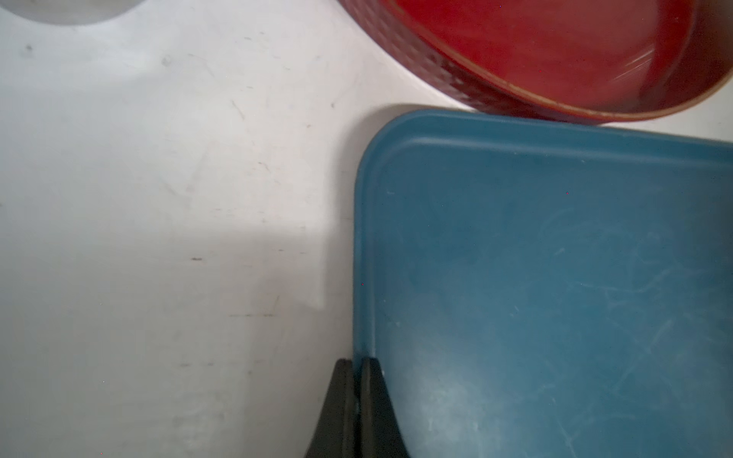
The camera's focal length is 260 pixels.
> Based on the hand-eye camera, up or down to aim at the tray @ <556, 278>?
up
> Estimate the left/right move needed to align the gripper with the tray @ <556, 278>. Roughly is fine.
9 cm to the right
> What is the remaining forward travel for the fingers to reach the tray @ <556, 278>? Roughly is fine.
3 cm
